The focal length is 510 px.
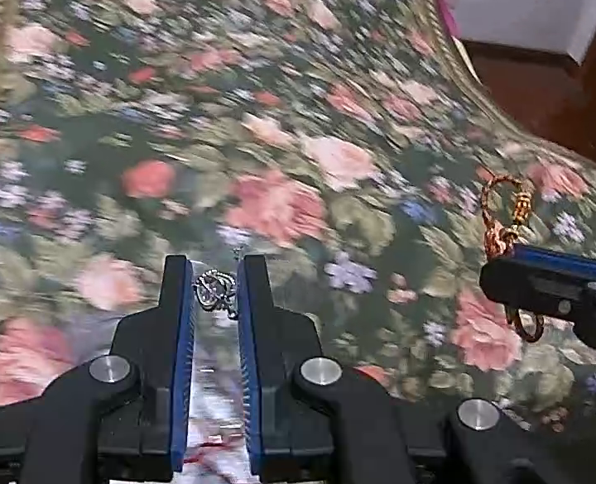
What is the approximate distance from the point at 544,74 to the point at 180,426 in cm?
245.3

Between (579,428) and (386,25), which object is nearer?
(579,428)

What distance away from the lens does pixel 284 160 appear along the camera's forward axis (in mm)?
334

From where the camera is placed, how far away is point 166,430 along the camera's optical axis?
7.4 cm

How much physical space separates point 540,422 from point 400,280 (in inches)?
5.06

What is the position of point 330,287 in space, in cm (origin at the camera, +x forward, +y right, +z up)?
(28.6, 1.9, -2.6)

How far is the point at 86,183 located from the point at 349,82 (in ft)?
1.04

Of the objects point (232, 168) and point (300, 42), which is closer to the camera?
point (232, 168)

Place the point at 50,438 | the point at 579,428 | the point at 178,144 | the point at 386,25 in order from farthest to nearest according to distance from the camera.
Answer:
the point at 386,25 > the point at 178,144 > the point at 579,428 > the point at 50,438

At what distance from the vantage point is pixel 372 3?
740 millimetres

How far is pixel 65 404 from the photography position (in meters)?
0.07

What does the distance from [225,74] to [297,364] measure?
0.40m

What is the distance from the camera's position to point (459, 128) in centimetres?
58.8

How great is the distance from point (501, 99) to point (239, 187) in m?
1.80

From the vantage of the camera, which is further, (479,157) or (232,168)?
(479,157)

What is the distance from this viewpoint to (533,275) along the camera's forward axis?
0.18 meters

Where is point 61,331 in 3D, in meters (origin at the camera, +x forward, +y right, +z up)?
(0.235, -0.116, -0.049)

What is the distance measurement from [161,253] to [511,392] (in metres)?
0.23

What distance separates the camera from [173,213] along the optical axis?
0.938 ft

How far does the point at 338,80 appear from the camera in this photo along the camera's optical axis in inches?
19.60

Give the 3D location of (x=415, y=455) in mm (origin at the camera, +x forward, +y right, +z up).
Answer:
(74, 19, -34)

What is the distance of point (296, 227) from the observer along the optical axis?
0.30 metres

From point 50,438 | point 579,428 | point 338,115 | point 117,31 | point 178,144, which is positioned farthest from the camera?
point 117,31
